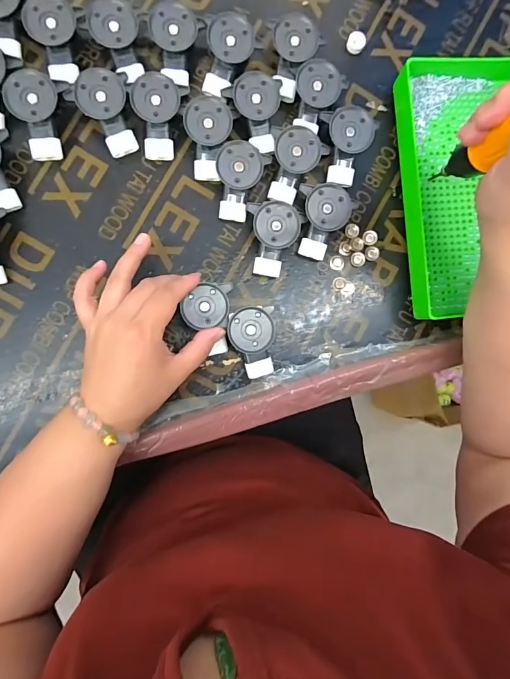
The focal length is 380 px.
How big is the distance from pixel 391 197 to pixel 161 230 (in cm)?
23.3

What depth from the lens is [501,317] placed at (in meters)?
0.31

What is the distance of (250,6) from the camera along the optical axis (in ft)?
1.24

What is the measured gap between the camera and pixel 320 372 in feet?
1.24

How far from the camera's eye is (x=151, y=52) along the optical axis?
0.37 metres

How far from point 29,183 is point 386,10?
397 mm

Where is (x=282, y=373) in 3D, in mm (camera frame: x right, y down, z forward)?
(27, 34, 377)

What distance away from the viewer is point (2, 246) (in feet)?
1.14

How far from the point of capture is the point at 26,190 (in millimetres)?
354

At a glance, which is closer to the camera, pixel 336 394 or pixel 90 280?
pixel 90 280

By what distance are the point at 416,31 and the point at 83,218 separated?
387 mm

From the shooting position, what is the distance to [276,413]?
370 mm

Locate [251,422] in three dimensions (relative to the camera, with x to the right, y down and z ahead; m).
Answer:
(-0.003, 0.080, 0.366)

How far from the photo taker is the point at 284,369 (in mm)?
378

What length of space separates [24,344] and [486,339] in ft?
1.35

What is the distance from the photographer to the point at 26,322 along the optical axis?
0.35 meters

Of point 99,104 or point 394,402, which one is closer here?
point 99,104

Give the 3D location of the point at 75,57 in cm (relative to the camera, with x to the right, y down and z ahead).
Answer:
(-16.6, -26.1, 35.3)

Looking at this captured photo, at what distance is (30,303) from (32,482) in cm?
15.8

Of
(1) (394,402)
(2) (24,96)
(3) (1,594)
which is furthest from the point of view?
(1) (394,402)

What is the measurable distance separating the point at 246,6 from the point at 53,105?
21.4 cm

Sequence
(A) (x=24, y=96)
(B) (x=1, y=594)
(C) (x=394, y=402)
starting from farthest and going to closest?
(C) (x=394, y=402) → (A) (x=24, y=96) → (B) (x=1, y=594)

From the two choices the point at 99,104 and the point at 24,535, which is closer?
the point at 24,535
